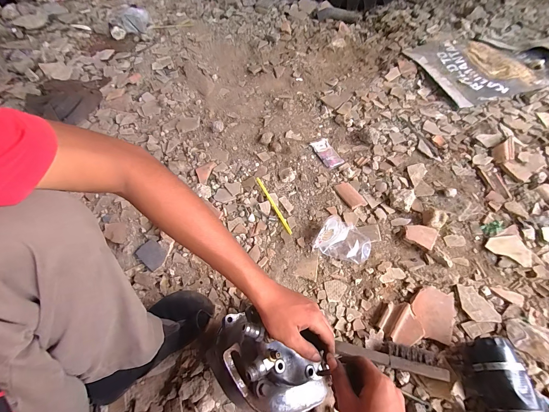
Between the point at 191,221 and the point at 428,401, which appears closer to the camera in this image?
the point at 191,221

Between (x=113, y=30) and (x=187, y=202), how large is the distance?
1408 mm

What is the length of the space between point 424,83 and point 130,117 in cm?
110.8

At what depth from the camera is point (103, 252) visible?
257 mm

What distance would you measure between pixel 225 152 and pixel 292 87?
415 millimetres

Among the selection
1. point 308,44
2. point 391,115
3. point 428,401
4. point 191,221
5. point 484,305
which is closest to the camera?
point 191,221

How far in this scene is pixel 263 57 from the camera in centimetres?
109.4

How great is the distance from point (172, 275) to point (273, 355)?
1.242 feet

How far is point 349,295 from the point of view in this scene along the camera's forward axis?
0.593 metres

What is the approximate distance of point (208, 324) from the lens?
526 mm

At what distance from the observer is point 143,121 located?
92.8 centimetres

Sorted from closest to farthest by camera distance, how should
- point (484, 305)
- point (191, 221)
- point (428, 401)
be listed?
1. point (191, 221)
2. point (428, 401)
3. point (484, 305)

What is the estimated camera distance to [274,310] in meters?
0.350

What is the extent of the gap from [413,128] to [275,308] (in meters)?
0.795

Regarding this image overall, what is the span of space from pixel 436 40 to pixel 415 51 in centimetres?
12.1

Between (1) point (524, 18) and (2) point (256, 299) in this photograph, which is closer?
(2) point (256, 299)

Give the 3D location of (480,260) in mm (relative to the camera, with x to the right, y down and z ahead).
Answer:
(505, 134, 619)

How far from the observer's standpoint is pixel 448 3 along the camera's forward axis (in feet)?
4.187

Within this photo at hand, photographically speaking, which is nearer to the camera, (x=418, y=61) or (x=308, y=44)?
(x=418, y=61)

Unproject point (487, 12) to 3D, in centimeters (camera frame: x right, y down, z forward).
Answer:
(100.0, -91.1, 118.9)

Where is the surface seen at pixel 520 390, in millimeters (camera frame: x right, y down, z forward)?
(414, 310, 425)

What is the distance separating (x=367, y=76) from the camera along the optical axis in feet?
3.315

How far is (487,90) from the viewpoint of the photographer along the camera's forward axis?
914mm
